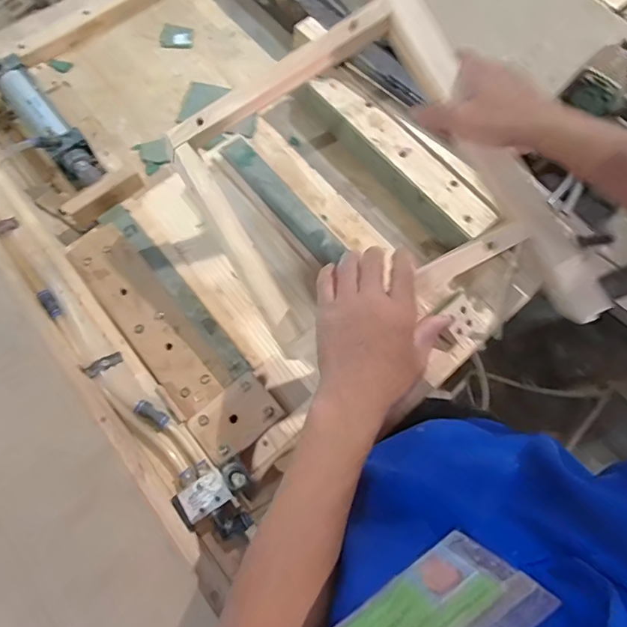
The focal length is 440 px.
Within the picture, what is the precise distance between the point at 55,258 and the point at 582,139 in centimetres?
61.3

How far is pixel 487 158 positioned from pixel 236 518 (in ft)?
1.51

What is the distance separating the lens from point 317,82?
26.99 inches

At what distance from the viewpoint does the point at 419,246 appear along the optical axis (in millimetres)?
721

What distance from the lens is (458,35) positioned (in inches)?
27.00

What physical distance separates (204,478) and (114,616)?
0.14m

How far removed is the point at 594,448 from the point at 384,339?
1.41m

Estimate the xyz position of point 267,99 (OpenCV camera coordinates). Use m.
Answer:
(-0.052, -0.240, 0.463)

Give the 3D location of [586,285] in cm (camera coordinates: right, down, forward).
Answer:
(26.6, -3.3, 46.7)

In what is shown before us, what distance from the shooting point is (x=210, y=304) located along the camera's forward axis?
2.073 feet

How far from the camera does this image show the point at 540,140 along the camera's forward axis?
0.41 meters

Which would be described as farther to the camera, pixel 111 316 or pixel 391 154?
pixel 391 154

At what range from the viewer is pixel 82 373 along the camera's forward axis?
1.680 feet

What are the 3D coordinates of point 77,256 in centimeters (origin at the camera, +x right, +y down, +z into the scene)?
(-32.7, -8.0, 57.6)

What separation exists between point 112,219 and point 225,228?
27.8 cm

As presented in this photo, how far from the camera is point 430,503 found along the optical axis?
36.9cm

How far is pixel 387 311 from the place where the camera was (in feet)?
1.32

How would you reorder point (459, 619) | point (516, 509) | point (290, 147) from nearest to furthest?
point (459, 619) → point (516, 509) → point (290, 147)

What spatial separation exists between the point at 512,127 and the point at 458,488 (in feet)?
1.06

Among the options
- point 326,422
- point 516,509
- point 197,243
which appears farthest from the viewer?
point 197,243

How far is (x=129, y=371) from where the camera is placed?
539mm

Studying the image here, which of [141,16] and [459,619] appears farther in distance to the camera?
[141,16]

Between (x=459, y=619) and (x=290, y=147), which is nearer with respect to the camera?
(x=459, y=619)
